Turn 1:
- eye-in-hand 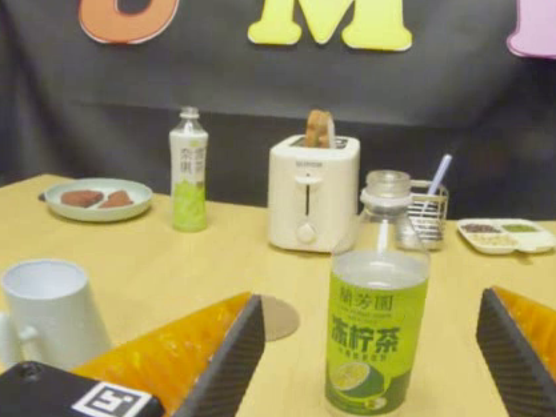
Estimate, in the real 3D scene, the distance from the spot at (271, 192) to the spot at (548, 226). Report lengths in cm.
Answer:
55.7cm
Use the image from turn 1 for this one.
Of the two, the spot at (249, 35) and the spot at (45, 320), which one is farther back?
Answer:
The spot at (249, 35)
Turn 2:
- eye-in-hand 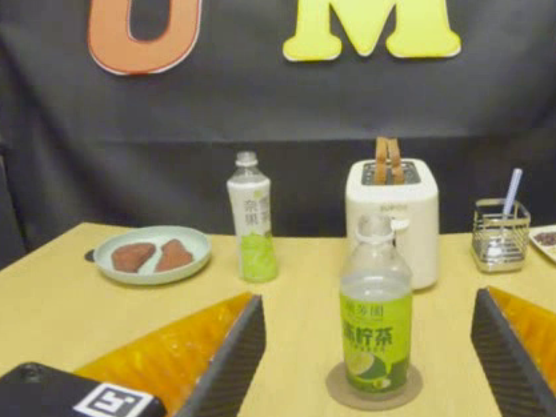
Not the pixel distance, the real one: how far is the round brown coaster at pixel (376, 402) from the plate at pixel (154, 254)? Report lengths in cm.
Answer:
47.7cm
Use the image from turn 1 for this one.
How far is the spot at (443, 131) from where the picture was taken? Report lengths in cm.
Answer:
81.7cm
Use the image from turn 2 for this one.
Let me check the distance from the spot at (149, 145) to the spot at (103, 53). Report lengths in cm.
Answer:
25.4cm
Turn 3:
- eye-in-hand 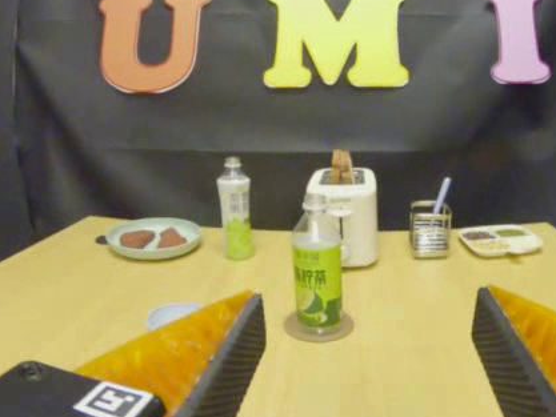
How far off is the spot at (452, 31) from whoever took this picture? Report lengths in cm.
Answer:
88.9cm
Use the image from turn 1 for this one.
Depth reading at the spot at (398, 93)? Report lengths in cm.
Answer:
81.6cm
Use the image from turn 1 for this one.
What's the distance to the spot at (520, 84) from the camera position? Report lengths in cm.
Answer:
75.7cm
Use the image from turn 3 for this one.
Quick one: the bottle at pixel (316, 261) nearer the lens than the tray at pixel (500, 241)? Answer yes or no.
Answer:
Yes
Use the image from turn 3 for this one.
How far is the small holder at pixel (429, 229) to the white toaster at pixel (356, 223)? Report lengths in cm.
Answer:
16.4cm
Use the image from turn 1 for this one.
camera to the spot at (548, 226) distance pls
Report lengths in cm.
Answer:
74.2cm
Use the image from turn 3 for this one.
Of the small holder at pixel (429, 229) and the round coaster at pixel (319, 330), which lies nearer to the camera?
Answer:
The round coaster
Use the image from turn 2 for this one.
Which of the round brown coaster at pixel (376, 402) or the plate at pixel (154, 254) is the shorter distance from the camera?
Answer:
The round brown coaster
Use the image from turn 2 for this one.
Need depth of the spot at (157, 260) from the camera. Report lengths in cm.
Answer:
70.7cm
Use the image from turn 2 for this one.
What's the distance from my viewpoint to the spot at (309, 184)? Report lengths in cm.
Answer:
84.5cm
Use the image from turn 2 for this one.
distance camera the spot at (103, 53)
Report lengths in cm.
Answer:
82.8cm
